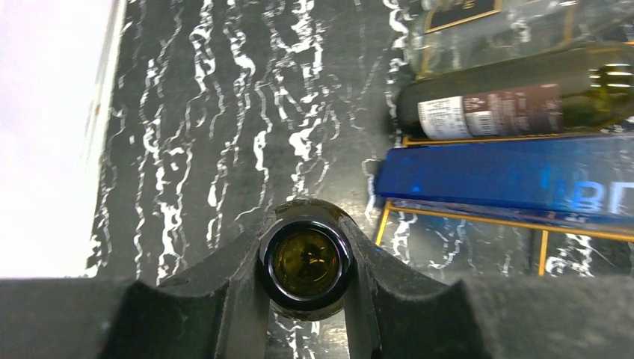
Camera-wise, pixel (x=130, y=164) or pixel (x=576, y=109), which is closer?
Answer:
Pixel (x=576, y=109).
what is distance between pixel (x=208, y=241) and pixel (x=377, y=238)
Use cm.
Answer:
20.5 centimeters.
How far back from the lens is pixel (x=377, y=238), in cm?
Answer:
38.7 centimeters.
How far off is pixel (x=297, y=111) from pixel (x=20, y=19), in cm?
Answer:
33.1 centimeters.
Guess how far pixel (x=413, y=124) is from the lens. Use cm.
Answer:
36.9 centimeters.
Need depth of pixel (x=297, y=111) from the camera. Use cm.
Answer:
42.8 centimeters.
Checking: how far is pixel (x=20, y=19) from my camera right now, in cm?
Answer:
36.2 centimeters.
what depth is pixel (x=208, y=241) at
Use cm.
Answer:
39.6 centimeters.
